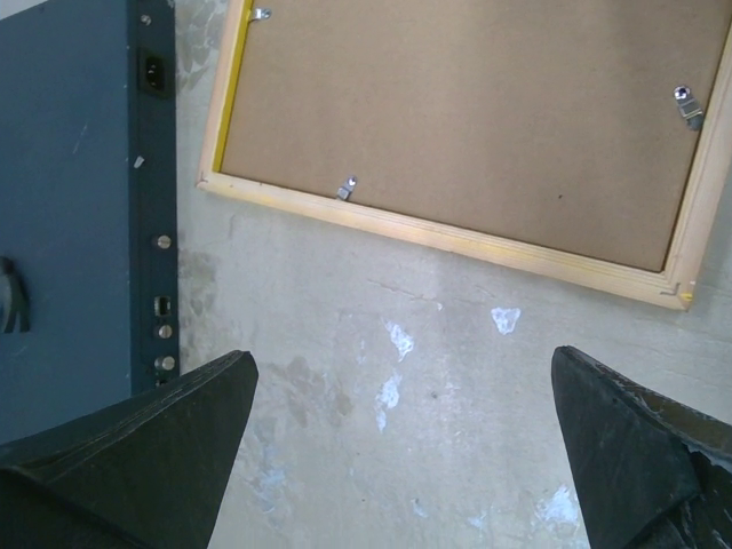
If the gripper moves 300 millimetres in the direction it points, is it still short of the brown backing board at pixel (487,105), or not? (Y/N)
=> N.
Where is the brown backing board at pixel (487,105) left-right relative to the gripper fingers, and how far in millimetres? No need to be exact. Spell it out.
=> Right by forty-three millimetres.
